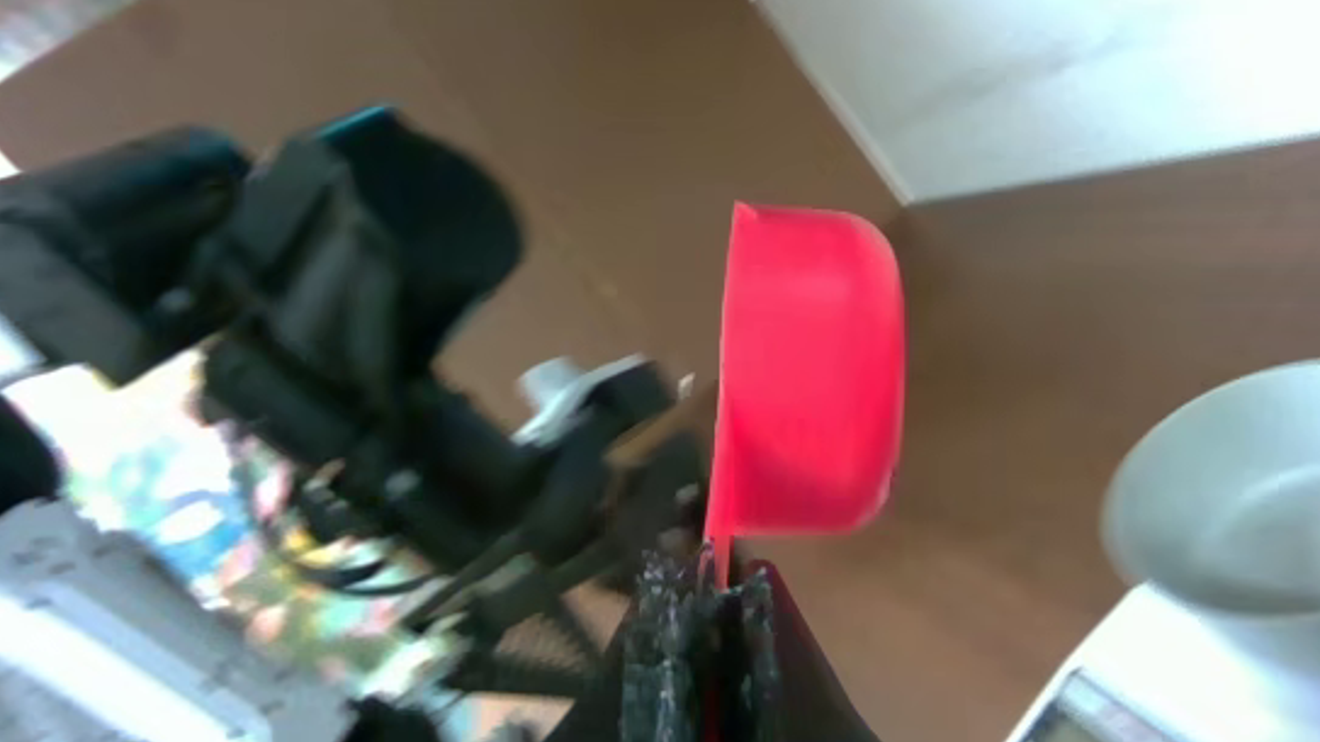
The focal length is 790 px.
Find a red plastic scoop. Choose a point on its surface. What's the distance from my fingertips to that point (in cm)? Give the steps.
Where the fingertips would meet: at (725, 600), depth ≈ 9.5 cm
Red plastic scoop: at (808, 443), depth ≈ 9.7 cm
Ahead = object depth − fingertip depth = 9.7 − 9.5 = 0.2 cm
Right of the fingertips ≈ 1.0 cm
Down from the fingertips ≈ -1.8 cm
Total distance = √(ahead² + right² + down²) = √(0.2² + 1.0² + (-1.8)²) = 2.1 cm
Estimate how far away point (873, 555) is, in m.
0.527
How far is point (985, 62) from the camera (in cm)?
82.4
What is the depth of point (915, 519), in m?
0.529
